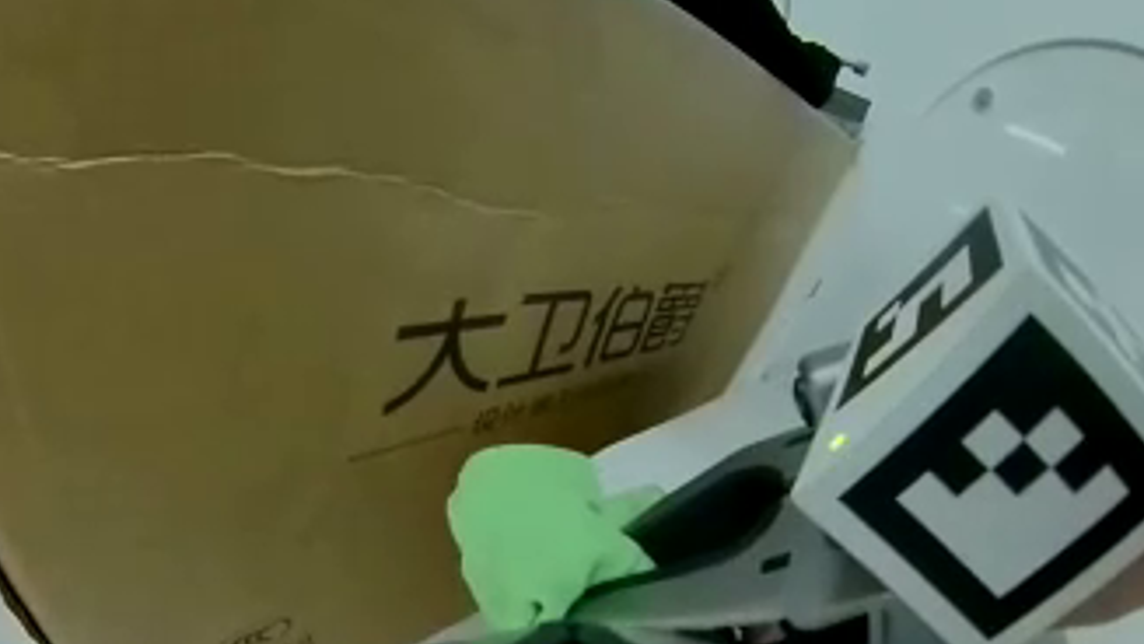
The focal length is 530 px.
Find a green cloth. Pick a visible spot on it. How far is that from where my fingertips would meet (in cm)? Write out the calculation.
Where the fingertips would meet: at (593, 606), depth ≈ 11.0 cm
Green cloth: at (537, 526), depth ≈ 18.3 cm
Ahead = object depth - fingertip depth = 18.3 - 11.0 = 7.3 cm
Right of the fingertips ≈ -1.5 cm
Down from the fingertips ≈ 0.5 cm
Total distance = √(ahead² + right² + down²) = √(7.3² + (-1.5)² + 0.5²) = 7.5 cm
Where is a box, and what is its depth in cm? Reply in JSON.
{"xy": [264, 176], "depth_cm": 18.6}
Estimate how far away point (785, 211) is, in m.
0.54
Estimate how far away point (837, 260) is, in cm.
42.6
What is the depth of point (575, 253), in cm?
34.9
